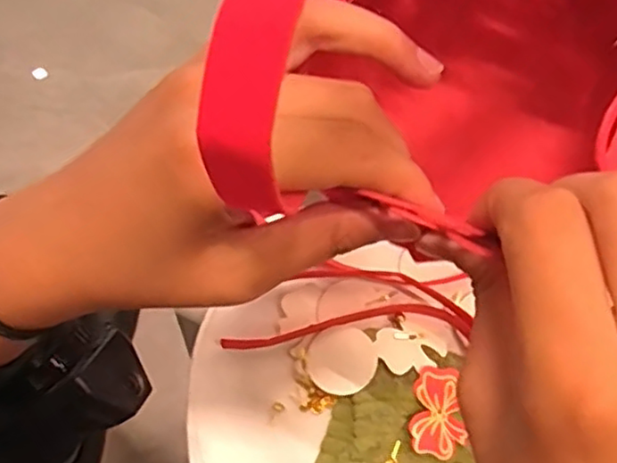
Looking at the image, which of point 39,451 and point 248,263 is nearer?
point 248,263

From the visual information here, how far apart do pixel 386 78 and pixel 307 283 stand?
172mm

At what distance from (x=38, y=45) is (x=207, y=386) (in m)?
0.797

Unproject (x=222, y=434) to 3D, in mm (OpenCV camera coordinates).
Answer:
(-50, 118, 385)

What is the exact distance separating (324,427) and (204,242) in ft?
0.777

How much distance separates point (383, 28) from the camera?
0.646 ft

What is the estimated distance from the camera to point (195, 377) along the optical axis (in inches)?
15.50

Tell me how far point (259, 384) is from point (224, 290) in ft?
0.699

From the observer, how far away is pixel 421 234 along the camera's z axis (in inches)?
8.11

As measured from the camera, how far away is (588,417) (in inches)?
5.55

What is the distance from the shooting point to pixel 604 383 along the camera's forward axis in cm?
14.1

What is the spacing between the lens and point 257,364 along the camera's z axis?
1.323ft

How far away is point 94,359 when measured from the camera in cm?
25.5

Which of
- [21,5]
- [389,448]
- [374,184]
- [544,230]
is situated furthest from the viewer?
[21,5]

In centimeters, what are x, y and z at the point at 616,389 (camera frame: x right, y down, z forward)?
(6.5, 3.3, 14.0)

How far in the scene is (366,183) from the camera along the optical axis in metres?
0.189

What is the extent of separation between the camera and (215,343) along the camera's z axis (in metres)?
0.402

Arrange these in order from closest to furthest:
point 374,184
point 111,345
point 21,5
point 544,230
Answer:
point 544,230 < point 374,184 < point 111,345 < point 21,5

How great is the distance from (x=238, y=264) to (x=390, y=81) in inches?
4.85

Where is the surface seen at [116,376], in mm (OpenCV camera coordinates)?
(-75, 57, 258)

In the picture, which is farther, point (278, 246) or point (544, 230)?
point (278, 246)

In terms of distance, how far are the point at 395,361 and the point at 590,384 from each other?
0.860ft

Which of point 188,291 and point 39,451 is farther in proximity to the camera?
point 39,451
